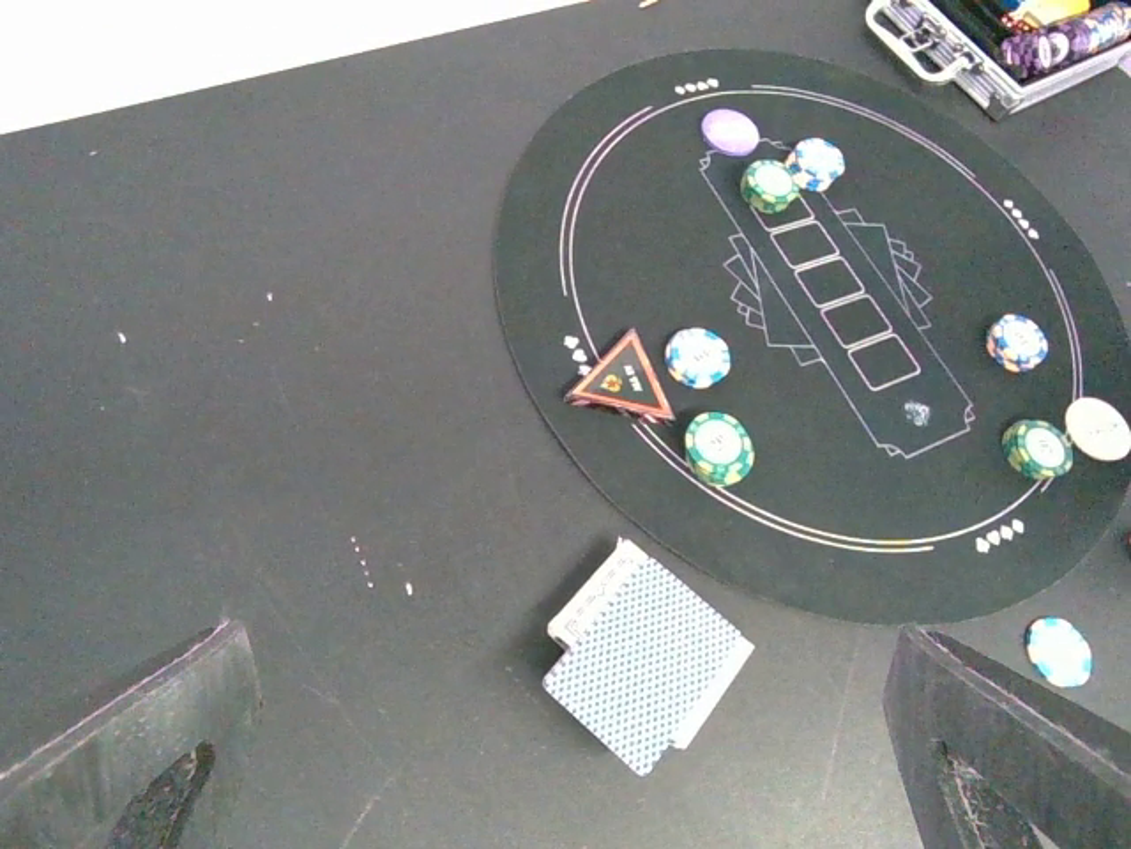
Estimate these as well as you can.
true width of the green chip seen at (716,443): 1.6 inches
range the blue-and-white chip seen at (1057,650) to the purple disc seen at (732,133): 16.8 inches
the blue-and-white chip seen at (1057,650) distance from viewpoint: 16.2 inches
the red triangle or the purple disc in front: the red triangle
